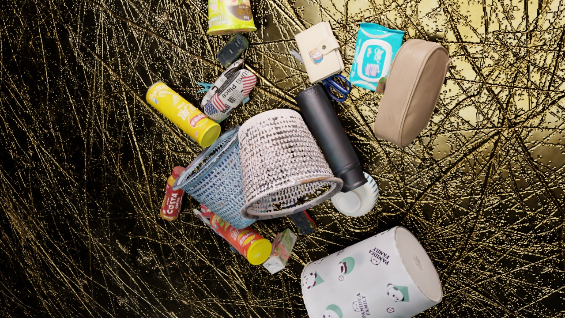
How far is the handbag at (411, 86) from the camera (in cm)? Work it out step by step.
Opposite edges: (429, 41), (394, 144)
Actual size parallel to the image plane: about 21.3 cm
Size in the image = sqrt((429 - 394)^2 + (144 - 41)^2) = 109 px
Focal length: about 410 px
Depth = focal length * actual size / size in the image = 410 * 21.3 / 109 = 80.1 cm
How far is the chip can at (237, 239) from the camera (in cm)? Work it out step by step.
Opposite edges: (212, 212), (266, 260)
Actual size parallel to the image plane: about 19.2 cm
Size in the image = sqrt((266 - 212)^2 + (260 - 212)^2) = 72 px
Depth = focal length * actual size / size in the image = 410 * 19.2 / 72 = 109.3 cm
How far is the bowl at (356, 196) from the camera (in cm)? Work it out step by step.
Opposite edges: (338, 210), (375, 181)
Actual size parallel to the image plane: about 11.4 cm
Size in the image = sqrt((375 - 338)^2 + (210 - 181)^2) = 47 px
Depth = focal length * actual size / size in the image = 410 * 11.4 / 47 = 99.4 cm
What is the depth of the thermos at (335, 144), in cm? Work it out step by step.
Opposite edges: (306, 89), (355, 188)
Actual size parallel to the image plane: about 25.1 cm
Size in the image = sqrt((355 - 306)^2 + (188 - 89)^2) = 110 px
Depth = focal length * actual size / size in the image = 410 * 25.1 / 110 = 93.6 cm
